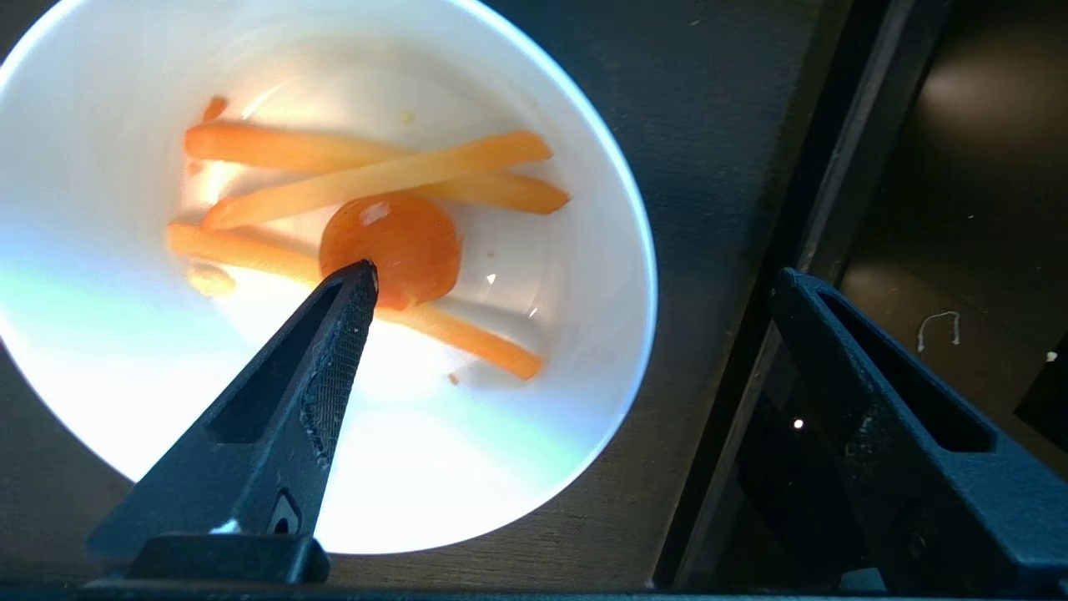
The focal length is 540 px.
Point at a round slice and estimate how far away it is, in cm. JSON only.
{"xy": [390, 228], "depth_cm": 13.0}
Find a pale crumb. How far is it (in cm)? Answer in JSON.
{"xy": [213, 282], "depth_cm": 13.3}
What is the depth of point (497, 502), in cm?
11.9
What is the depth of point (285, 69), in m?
0.12
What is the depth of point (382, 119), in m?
0.12
